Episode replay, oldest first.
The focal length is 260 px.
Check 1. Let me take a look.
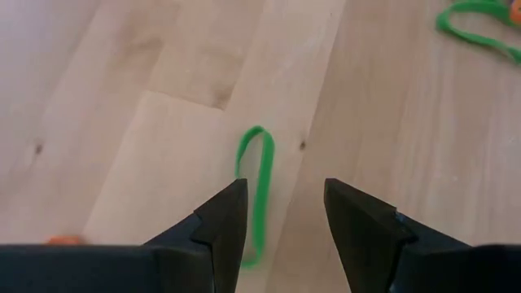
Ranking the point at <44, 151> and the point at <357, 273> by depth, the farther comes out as the point at <44, 151>.
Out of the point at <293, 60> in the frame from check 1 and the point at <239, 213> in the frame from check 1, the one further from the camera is the point at <293, 60> in the frame from check 1.
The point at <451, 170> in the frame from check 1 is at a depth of 13.8 cm.
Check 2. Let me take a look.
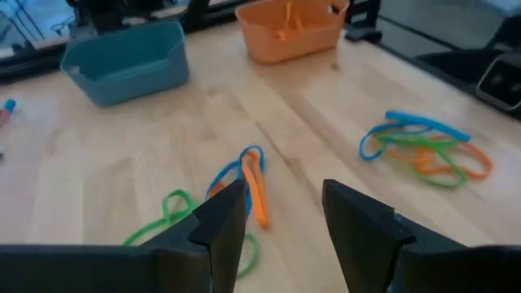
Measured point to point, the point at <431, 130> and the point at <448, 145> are 2.1 cm apart.
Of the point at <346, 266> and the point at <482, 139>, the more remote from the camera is the point at <482, 139>.
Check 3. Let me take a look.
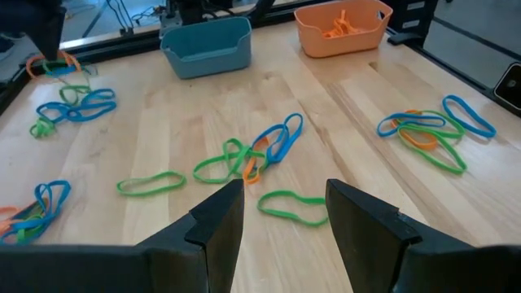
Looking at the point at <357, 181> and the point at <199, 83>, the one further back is the point at <199, 83>.
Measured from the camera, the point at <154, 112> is 40.6 cm away.
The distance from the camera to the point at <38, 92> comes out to 49.5 cm.
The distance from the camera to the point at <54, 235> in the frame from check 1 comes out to 12.7 cm.
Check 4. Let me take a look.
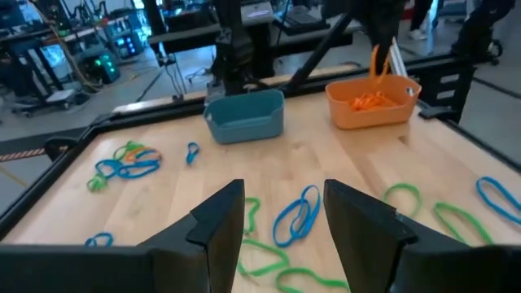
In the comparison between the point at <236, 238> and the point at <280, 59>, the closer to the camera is the point at <236, 238>.
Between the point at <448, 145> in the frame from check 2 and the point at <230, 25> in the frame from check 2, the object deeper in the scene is the point at <230, 25> in the frame from check 2.
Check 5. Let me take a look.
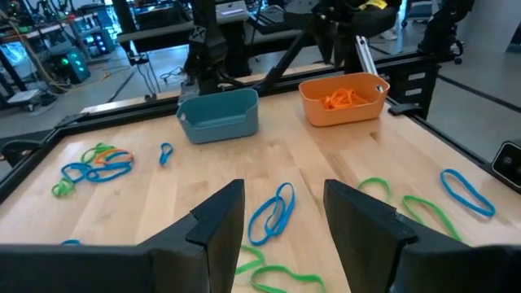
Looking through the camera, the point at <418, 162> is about 37.7 cm away.
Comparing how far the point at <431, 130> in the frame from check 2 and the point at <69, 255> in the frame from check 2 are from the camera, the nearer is the point at <69, 255> in the frame from check 2.
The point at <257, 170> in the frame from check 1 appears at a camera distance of 13.6 cm.
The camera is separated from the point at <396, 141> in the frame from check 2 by 25.6 cm.
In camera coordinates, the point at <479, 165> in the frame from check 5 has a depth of 35.5 cm.
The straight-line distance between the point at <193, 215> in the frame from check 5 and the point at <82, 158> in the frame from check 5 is 55.4 cm.
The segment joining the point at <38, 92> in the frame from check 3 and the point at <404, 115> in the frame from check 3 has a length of 62.8 cm.
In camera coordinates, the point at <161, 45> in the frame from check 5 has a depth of 93.5 cm.
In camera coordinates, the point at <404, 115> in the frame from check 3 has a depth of 32.5 cm.
